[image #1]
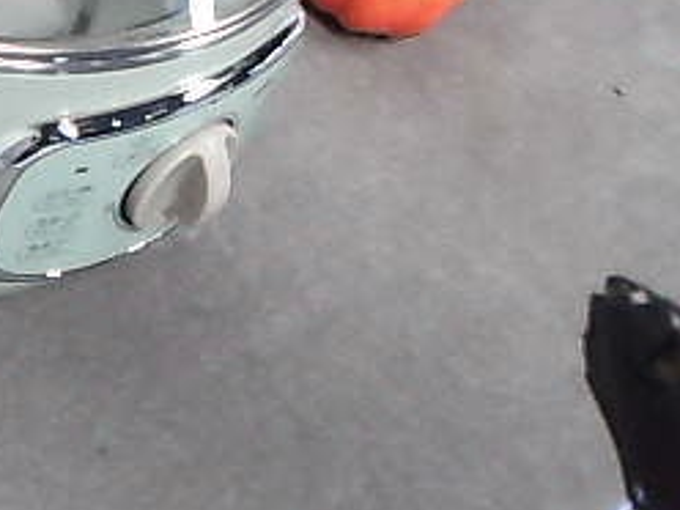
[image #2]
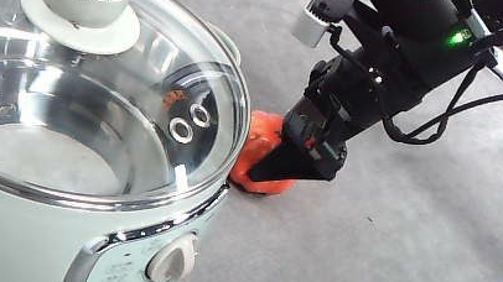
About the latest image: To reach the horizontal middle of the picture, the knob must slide right.
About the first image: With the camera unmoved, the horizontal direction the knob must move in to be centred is right.
